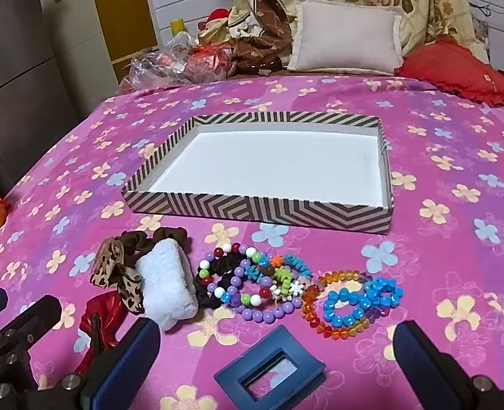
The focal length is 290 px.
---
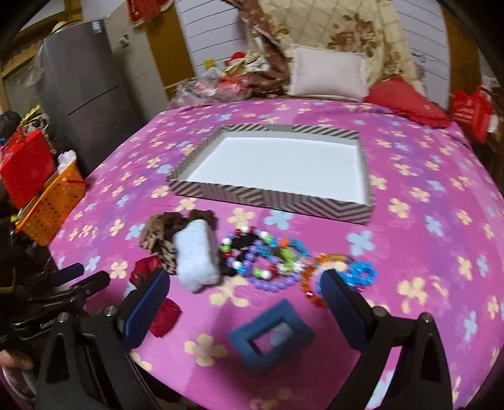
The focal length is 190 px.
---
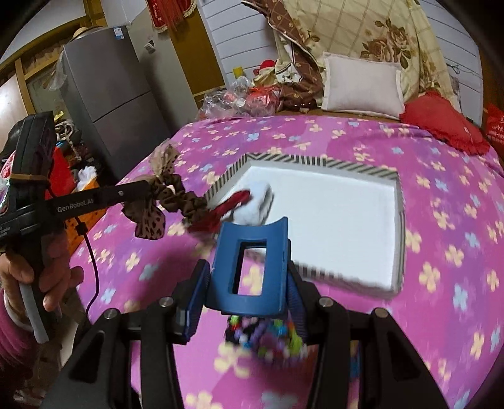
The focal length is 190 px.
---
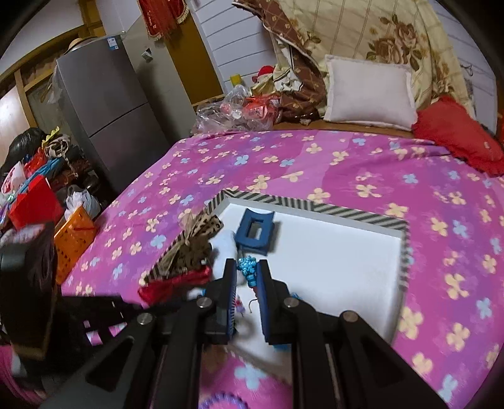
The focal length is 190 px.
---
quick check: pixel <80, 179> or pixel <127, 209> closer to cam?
pixel <127, 209>

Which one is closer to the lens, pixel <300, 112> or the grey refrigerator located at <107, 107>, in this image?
pixel <300, 112>

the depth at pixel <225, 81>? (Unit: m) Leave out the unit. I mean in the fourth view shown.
1.022

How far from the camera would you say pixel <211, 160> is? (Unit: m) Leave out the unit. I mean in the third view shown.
0.536

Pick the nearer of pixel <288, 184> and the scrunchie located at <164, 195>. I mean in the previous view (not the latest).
scrunchie located at <164, 195>

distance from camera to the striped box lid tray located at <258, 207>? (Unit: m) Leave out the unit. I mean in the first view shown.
0.295

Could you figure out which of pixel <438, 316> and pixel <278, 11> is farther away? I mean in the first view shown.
pixel <278, 11>

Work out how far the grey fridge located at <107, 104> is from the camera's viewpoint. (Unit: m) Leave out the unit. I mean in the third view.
0.883

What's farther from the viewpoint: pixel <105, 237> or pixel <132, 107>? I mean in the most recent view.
pixel <132, 107>

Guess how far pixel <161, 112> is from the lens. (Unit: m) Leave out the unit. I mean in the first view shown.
0.702

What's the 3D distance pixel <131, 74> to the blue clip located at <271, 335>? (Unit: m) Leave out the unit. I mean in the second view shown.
2.024

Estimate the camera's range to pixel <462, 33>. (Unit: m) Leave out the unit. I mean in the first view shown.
0.696

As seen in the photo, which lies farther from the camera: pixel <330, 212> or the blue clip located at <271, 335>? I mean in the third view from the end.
pixel <330, 212>

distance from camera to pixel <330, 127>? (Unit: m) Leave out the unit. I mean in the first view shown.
0.440

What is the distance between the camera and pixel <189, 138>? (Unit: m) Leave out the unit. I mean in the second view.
0.540

